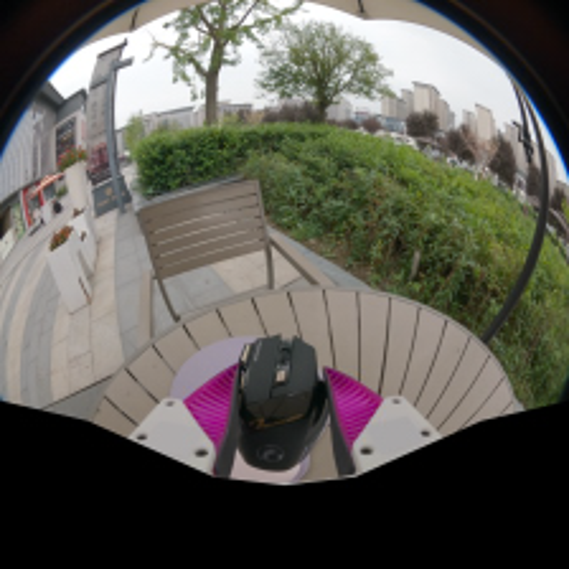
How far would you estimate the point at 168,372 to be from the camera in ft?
1.011

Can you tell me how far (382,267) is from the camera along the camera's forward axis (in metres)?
1.630

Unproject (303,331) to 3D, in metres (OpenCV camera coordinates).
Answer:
(0.033, 0.083, 0.380)

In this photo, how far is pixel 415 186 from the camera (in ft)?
5.209

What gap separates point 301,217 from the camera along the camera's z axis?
2.211m

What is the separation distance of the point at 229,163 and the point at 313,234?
6.321 feet

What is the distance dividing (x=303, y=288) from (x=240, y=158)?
320.8 cm

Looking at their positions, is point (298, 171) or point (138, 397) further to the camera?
point (298, 171)

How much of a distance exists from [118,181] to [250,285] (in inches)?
155.07

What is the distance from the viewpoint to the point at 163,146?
2.193 m

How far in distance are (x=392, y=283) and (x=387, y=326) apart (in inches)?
52.54

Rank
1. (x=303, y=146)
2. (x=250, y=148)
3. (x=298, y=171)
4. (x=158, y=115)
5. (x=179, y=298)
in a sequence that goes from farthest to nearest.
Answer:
(x=158, y=115), (x=250, y=148), (x=303, y=146), (x=298, y=171), (x=179, y=298)

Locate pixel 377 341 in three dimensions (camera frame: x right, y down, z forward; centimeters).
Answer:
(16.2, 10.2, 35.8)

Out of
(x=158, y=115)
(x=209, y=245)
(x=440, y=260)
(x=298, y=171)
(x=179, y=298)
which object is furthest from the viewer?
(x=158, y=115)

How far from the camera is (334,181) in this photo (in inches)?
79.06

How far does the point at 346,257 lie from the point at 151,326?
1649 millimetres

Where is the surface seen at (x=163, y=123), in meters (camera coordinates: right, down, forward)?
(-2.695, -3.575, 3.353)

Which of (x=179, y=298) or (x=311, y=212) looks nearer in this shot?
(x=179, y=298)

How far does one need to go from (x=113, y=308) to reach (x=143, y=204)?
5.467 ft

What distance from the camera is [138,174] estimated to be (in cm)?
237.8

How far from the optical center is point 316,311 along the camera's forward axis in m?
0.417

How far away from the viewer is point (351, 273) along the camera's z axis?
178.9cm

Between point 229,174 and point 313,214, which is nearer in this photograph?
point 313,214
